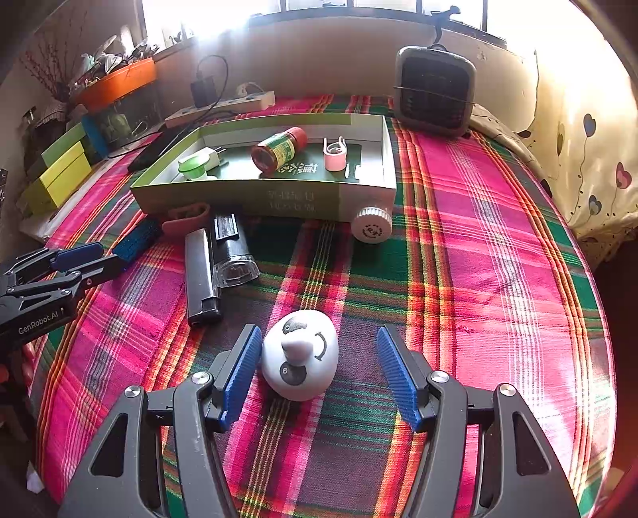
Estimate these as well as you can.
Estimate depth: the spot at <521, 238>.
162mm

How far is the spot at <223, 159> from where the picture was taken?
259mm

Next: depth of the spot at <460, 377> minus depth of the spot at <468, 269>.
-41mm

